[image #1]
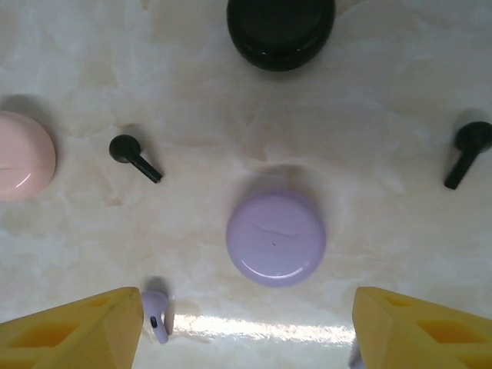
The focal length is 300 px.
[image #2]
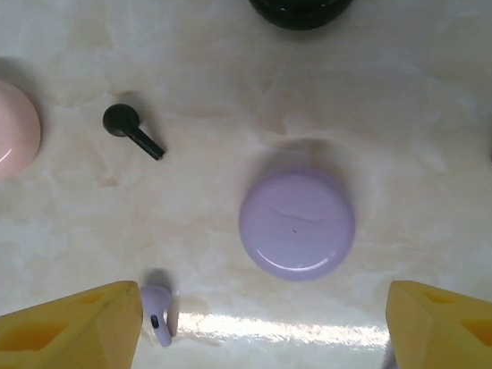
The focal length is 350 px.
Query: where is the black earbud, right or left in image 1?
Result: Left
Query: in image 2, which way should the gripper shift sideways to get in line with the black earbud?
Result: Left
